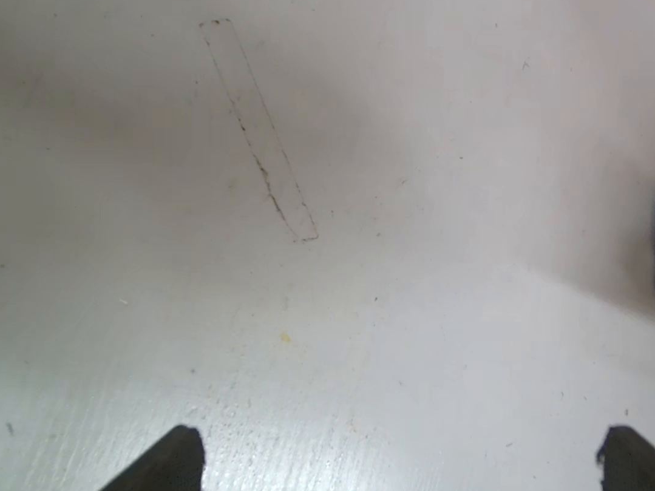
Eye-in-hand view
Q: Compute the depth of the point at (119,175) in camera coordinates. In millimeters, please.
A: 160 millimeters from the camera.
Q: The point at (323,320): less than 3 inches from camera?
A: nope
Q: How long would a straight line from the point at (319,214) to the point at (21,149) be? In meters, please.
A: ~0.100 meters
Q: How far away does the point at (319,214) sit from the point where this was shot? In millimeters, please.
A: The point at (319,214) sits about 183 millimeters away.
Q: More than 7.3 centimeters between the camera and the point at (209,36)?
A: yep
